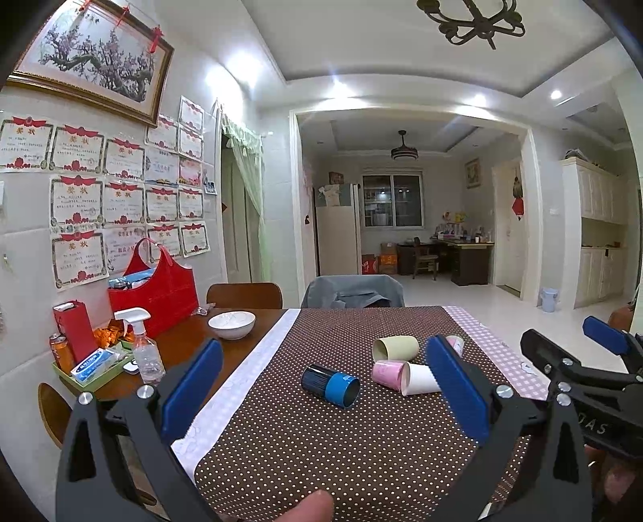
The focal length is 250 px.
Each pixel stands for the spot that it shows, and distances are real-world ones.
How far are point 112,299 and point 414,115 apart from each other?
3191mm

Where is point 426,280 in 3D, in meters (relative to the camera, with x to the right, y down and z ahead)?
(1.880, 0.220, 4.211)

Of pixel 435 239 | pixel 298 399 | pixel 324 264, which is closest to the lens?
pixel 298 399

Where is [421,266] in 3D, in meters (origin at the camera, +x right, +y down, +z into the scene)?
(1.949, -0.054, 4.653)

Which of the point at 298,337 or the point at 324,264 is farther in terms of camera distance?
the point at 324,264

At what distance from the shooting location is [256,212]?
2.528m

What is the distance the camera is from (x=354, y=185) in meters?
3.976

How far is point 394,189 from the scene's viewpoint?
501.2cm

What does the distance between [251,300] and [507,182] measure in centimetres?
424.8

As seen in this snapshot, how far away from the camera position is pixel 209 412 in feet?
1.333

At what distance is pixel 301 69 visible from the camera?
183.7cm

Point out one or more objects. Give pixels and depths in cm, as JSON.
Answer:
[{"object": "white paper cup", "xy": [420, 378], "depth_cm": 43.2}, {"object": "brown dotted cloth", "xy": [322, 442], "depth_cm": 34.5}, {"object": "pink cup", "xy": [387, 374], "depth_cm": 47.6}, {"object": "spray bottle", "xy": [145, 347], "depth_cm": 43.9}, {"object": "pale green cup", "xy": [395, 347], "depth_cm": 55.5}, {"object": "red bag", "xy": [159, 287], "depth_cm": 81.4}]

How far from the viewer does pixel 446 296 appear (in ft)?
10.635

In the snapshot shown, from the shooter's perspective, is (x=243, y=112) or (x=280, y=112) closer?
(x=243, y=112)

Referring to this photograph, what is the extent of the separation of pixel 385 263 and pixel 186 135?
4456 millimetres

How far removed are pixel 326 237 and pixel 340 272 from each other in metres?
0.642

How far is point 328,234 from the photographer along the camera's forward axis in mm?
4162

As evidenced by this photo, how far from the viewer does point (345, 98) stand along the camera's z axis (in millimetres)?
2314
